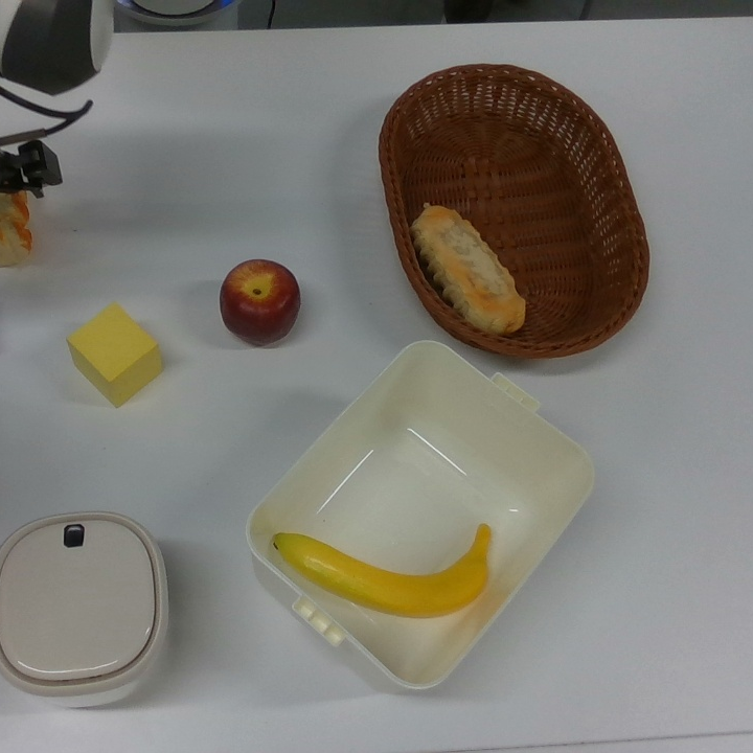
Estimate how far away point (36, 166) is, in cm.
82.0
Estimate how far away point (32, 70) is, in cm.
63.9
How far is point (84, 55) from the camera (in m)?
0.636
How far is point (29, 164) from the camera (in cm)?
82.4
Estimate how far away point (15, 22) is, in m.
0.616
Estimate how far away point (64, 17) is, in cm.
61.2
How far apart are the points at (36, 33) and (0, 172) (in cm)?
20.0
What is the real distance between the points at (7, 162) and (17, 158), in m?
0.009
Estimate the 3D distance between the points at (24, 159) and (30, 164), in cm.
0.7
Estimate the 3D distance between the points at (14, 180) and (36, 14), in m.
0.263
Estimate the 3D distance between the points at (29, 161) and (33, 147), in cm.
1.2
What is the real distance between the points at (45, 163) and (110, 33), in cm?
20.9
